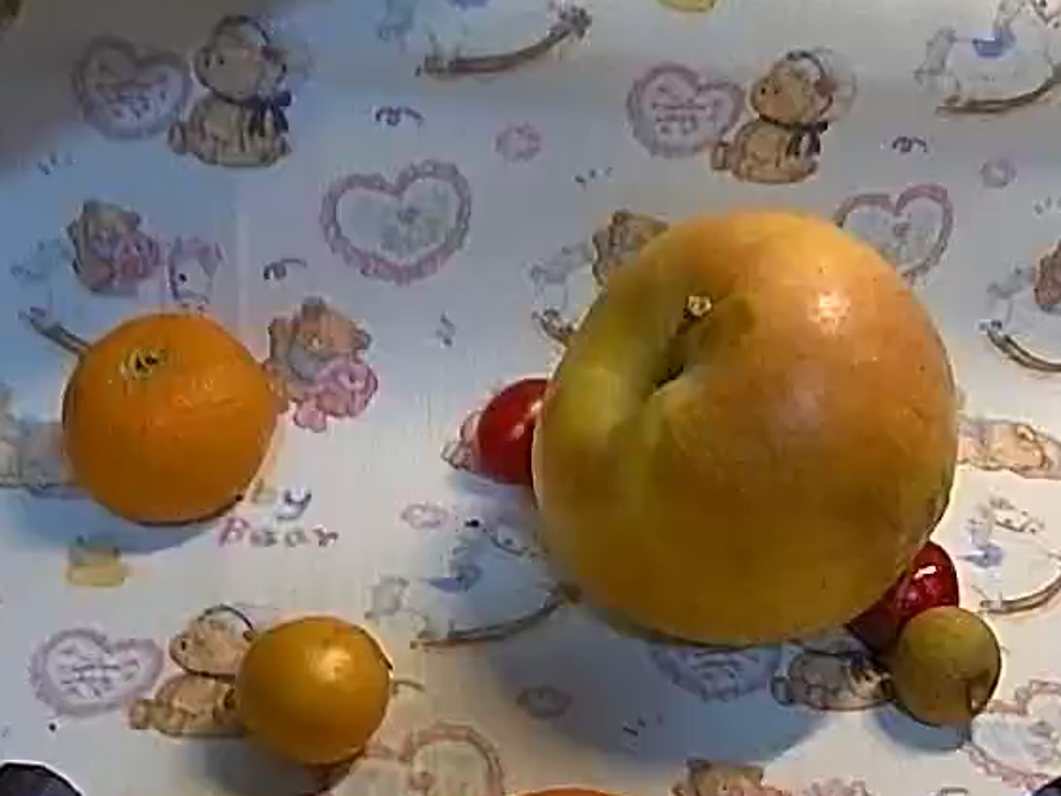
Query: Output the position of the large apple relative to the camera: x, y, z in inches, axes x right, y down, z forward.
Result: (1.4, -0.2, 7.8)
